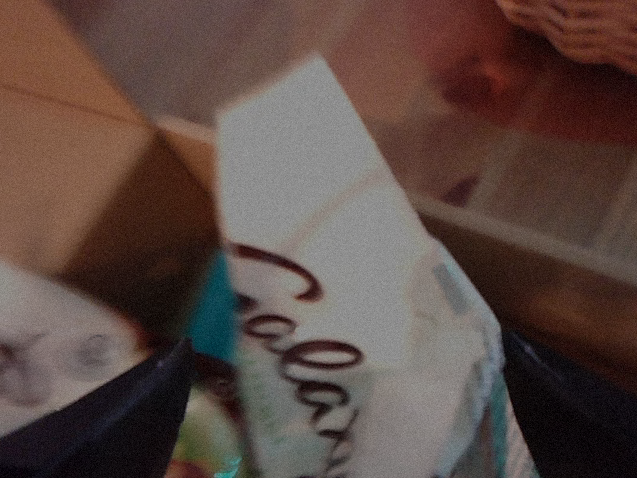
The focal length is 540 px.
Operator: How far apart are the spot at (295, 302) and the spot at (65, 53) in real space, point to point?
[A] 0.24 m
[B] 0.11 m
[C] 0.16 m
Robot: B
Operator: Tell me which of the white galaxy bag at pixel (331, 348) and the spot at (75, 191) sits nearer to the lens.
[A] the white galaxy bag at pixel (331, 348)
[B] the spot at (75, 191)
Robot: A
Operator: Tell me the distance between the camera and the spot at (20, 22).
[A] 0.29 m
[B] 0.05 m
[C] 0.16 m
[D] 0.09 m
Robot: C
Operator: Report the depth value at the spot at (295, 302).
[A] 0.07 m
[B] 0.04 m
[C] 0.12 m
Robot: C
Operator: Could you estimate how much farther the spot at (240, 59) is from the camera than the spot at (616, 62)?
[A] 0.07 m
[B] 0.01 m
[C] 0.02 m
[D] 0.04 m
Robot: A
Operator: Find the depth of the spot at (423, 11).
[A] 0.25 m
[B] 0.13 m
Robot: A
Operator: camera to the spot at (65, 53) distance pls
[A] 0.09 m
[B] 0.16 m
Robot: B
